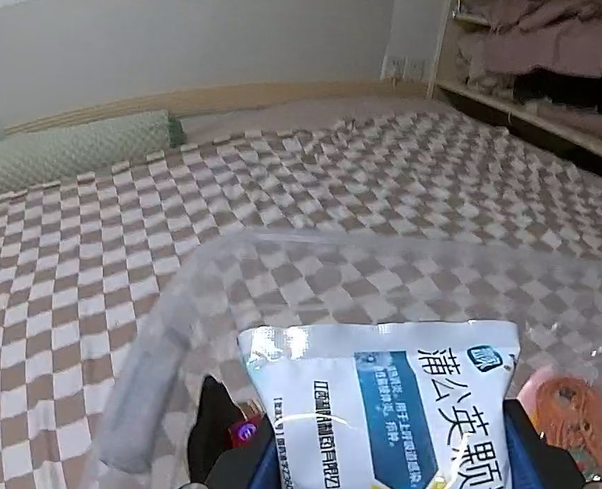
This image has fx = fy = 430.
lens-to-surface at x=322, y=396 distance: 10.5 centimeters
lens-to-surface at x=157, y=77 distance: 99.8 centimeters
camera depth of the surface at x=392, y=179: 85.4 centimeters
